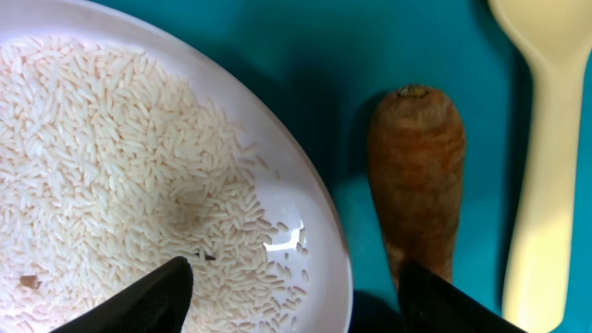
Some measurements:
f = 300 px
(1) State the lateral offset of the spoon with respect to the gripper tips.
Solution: 0.066 m right.
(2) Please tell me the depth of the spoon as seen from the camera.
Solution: 0.078 m.
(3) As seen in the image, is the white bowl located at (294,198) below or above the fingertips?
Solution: Above.
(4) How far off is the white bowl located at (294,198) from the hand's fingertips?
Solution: 0.025 m.
